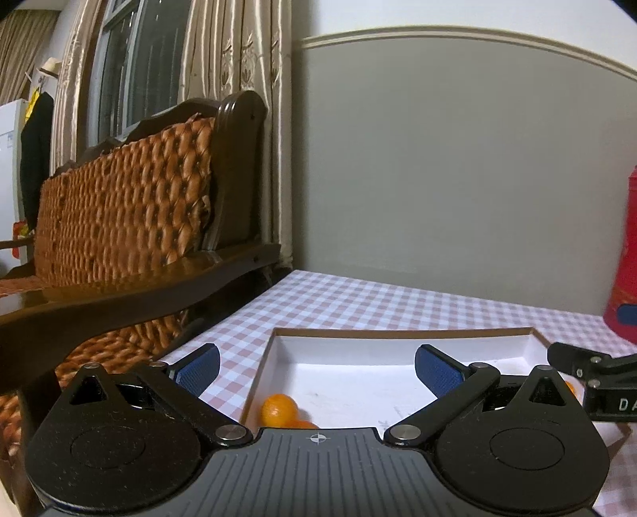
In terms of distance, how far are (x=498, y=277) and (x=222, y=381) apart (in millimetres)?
534

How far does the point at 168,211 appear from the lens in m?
0.550

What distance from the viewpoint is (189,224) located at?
527mm

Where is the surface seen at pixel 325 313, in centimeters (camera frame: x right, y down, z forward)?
(1.0, 6.2, 46.0)

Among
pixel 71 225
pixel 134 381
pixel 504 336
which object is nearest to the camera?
pixel 134 381

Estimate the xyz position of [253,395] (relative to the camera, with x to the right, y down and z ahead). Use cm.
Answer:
(-5.3, 9.8, 22.3)

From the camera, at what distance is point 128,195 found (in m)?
0.625

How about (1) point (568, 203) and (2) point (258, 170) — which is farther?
(2) point (258, 170)

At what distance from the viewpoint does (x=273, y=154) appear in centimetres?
60.4

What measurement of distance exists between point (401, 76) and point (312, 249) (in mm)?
442

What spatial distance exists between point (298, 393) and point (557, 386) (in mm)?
248

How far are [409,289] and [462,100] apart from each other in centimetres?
39.8

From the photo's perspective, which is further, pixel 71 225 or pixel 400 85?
pixel 71 225

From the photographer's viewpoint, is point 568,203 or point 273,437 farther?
point 568,203

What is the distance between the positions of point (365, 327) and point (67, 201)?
1240 millimetres

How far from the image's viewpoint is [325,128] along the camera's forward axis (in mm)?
596

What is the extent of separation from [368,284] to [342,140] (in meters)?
0.311

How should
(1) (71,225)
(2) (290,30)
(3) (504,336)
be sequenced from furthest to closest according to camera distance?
(1) (71,225) > (2) (290,30) > (3) (504,336)

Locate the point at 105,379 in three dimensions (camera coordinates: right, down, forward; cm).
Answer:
(-6.9, 3.4, 7.3)

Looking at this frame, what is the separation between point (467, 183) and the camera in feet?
1.660

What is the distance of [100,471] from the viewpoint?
0.122 ft

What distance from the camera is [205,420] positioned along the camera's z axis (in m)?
0.065

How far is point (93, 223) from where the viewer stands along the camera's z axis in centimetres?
72.5
